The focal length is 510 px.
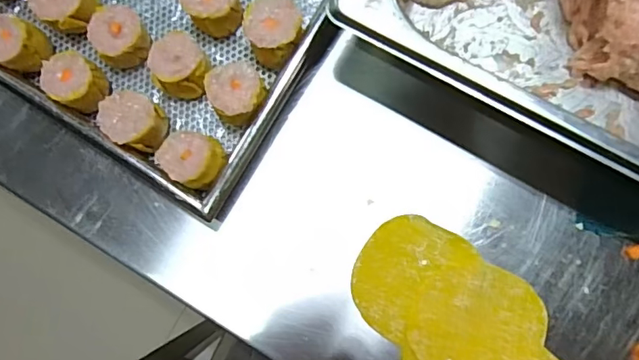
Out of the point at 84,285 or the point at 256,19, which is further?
the point at 84,285

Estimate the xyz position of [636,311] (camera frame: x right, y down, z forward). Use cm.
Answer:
(18.8, 7.9, 32.6)

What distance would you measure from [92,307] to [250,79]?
2116 millimetres

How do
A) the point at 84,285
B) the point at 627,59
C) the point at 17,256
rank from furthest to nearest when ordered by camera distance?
1. the point at 84,285
2. the point at 17,256
3. the point at 627,59

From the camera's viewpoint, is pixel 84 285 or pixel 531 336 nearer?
pixel 531 336

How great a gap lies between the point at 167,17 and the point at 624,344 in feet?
1.18

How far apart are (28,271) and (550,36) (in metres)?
1.96

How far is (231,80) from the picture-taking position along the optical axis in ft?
1.03

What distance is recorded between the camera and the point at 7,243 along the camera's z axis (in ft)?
5.55

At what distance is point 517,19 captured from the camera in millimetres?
347

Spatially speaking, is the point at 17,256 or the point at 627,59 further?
the point at 17,256

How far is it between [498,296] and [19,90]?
33.1 centimetres

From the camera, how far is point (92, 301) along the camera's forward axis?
2.07 metres

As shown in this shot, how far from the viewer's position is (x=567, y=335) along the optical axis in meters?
0.32

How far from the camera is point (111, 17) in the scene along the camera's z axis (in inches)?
12.73

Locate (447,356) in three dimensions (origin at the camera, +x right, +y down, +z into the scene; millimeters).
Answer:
(76, 107, 318)

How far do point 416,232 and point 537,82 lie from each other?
0.402 feet

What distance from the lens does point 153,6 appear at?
355 millimetres

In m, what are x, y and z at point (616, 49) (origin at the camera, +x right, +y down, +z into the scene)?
(0.166, -0.074, 0.309)

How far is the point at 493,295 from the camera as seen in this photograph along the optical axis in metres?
0.32

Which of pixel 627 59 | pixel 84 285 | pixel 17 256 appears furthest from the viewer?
pixel 84 285

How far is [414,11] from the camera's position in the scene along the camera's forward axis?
0.35 m

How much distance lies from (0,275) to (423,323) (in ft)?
6.01
